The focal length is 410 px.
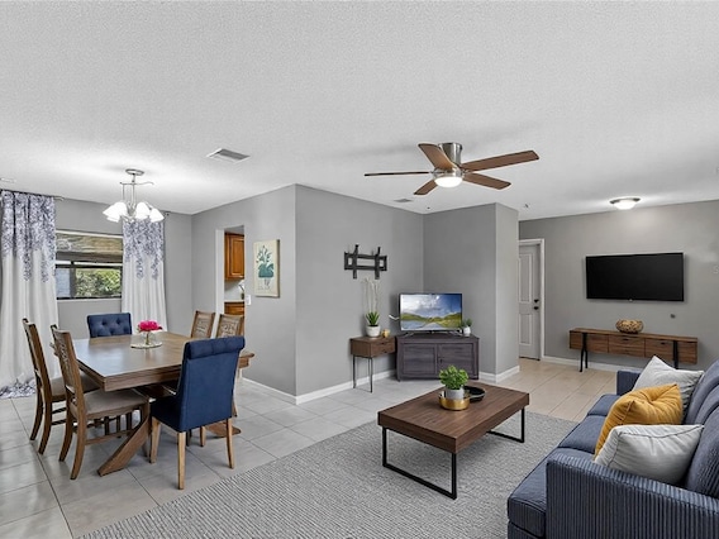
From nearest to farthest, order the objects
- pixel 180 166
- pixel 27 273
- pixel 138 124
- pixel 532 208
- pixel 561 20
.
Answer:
pixel 561 20, pixel 138 124, pixel 180 166, pixel 27 273, pixel 532 208

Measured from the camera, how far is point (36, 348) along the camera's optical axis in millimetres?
3112

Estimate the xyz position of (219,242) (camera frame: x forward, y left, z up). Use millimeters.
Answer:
(5960, 2062, 400)

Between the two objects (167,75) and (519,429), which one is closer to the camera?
(167,75)

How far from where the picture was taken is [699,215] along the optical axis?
548cm

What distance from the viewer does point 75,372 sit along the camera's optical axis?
2.71 m

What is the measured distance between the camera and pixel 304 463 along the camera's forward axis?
3033 millimetres

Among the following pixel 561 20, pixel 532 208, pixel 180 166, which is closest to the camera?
pixel 561 20

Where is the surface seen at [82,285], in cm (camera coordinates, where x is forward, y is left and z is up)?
(540, 371, -21)

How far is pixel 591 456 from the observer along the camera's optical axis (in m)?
2.13

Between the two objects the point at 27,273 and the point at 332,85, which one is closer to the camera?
the point at 332,85

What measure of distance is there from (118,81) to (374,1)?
4.72 ft

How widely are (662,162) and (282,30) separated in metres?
3.58

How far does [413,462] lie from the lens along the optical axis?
3.04m

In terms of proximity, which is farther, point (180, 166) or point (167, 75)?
point (180, 166)

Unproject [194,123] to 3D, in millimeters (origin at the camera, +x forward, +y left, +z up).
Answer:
(2678, 1095, 967)

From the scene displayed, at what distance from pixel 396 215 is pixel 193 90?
396 centimetres

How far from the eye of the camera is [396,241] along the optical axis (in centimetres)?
589

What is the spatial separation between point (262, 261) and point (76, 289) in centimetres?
265

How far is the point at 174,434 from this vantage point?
358 cm

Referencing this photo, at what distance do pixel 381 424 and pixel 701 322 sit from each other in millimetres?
5085

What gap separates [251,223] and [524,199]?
3508 mm

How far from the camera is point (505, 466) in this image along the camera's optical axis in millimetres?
2998
